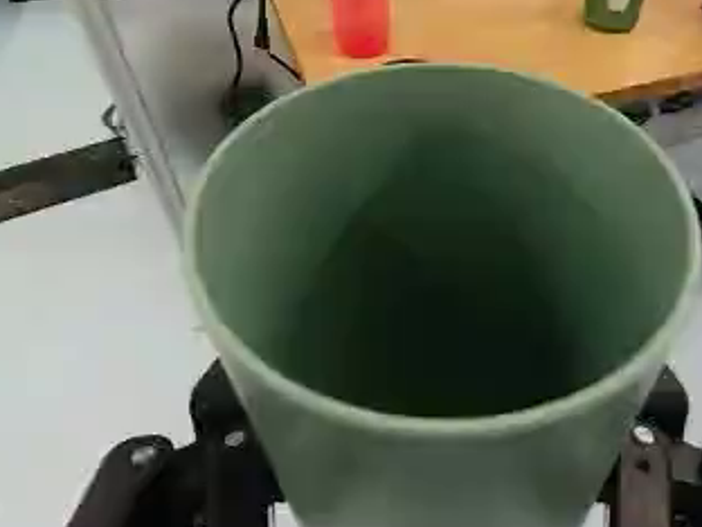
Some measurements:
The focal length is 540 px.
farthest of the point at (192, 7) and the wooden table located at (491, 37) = point at (192, 7)
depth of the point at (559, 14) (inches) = 27.0
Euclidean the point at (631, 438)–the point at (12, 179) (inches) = 79.1
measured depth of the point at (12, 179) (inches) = 70.5
